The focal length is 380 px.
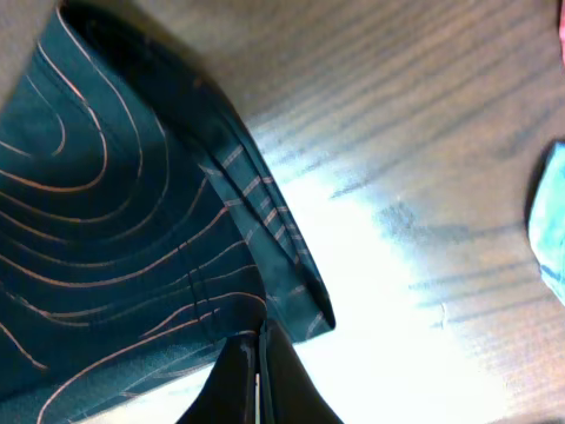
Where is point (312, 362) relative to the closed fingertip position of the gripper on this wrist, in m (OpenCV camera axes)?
(0.024, 0.051, 0.123)

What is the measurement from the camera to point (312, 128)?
0.500ft

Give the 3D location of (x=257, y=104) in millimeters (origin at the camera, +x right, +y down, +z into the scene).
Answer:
(-10, -41, 146)

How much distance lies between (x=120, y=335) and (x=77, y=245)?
0.166ft

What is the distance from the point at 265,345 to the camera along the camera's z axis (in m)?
0.08

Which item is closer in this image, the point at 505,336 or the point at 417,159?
the point at 417,159

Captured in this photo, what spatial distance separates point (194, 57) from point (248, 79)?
0.02 m

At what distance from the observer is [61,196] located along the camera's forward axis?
0.16 meters

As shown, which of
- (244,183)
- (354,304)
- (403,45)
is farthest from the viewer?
(354,304)

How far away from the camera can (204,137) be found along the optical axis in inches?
5.89

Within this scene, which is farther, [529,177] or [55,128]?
[529,177]

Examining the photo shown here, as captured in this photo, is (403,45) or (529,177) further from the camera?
(529,177)

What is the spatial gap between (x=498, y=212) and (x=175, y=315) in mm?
156

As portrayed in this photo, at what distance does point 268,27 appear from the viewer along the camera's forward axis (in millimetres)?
133

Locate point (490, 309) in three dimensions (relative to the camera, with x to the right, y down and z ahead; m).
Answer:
(0.107, 0.050, 0.205)

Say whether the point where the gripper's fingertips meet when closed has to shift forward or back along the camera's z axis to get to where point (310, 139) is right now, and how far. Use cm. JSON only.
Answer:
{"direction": "forward", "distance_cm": 6.0}

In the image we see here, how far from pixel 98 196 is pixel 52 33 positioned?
0.06 metres

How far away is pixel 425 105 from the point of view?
15.1cm

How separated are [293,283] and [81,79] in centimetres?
12.4

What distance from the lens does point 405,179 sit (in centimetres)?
16.6

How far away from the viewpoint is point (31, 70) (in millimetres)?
133

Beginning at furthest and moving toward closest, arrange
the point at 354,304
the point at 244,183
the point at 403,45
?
the point at 354,304 → the point at 244,183 → the point at 403,45

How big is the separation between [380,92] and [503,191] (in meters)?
0.07

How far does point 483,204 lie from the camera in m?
0.17

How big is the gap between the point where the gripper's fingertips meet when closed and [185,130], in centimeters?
9.1

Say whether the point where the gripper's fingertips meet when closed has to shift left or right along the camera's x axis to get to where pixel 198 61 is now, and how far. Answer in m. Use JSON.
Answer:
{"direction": "left", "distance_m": 0.024}

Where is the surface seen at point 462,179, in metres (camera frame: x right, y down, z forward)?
(0.076, -0.014, 0.168)
